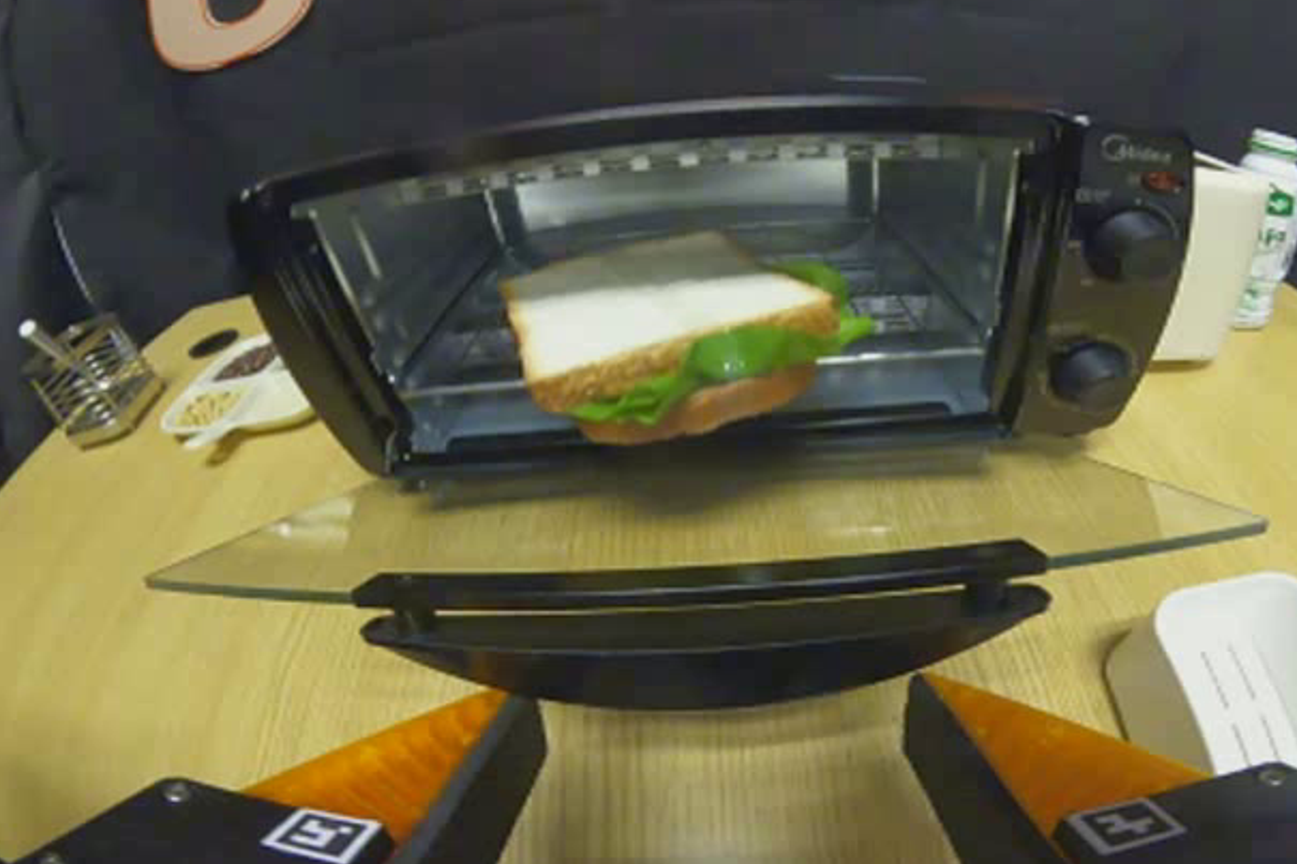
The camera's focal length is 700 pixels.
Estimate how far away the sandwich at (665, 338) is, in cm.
25.8
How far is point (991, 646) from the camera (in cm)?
24.4
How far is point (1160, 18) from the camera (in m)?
0.54
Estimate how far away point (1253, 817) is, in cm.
6.3
